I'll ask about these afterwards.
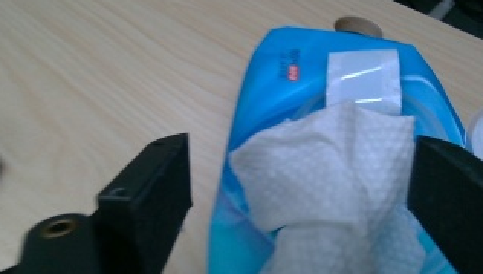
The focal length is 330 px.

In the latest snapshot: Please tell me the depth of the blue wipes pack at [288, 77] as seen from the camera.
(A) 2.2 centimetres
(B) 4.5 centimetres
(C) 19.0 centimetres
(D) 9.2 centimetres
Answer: (C) 19.0 centimetres
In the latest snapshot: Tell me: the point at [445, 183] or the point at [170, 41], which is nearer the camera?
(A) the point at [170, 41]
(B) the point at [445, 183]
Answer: (B) the point at [445, 183]
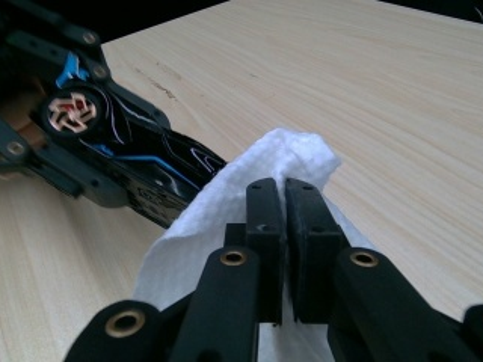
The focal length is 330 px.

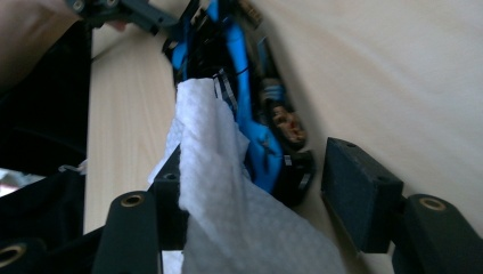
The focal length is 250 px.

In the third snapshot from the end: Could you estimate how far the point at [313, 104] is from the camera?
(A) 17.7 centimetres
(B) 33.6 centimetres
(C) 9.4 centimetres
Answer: (A) 17.7 centimetres
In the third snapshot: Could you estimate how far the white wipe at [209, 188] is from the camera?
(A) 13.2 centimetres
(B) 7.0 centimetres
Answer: (B) 7.0 centimetres
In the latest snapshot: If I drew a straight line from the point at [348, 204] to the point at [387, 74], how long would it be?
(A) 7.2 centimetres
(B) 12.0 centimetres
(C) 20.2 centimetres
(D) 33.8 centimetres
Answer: (A) 7.2 centimetres
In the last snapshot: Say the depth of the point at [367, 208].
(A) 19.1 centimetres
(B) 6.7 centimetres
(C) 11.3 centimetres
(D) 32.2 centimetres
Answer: (B) 6.7 centimetres
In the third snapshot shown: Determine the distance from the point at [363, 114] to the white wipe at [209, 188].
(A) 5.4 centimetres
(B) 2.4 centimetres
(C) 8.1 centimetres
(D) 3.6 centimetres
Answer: (C) 8.1 centimetres
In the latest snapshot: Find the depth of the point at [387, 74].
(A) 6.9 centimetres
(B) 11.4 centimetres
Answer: (B) 11.4 centimetres
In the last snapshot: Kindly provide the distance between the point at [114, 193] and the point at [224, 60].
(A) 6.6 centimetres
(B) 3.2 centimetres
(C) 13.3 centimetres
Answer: (C) 13.3 centimetres
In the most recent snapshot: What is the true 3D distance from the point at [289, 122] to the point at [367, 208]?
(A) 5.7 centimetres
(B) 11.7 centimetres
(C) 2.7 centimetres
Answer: (A) 5.7 centimetres
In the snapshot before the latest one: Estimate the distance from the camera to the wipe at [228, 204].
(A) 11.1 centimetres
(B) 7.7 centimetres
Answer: (A) 11.1 centimetres
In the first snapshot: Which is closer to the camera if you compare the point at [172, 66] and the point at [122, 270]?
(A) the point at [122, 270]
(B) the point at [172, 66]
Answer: (A) the point at [122, 270]
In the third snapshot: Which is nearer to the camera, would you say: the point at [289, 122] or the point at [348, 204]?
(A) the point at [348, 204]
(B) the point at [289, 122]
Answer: (A) the point at [348, 204]
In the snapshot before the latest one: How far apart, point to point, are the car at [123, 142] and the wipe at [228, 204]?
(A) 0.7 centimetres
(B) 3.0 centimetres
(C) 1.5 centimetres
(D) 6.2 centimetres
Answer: (D) 6.2 centimetres
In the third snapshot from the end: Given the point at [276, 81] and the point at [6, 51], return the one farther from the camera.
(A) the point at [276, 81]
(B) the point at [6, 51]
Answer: (B) the point at [6, 51]
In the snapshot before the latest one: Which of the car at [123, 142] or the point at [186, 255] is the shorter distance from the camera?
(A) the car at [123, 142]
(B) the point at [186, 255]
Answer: (B) the point at [186, 255]
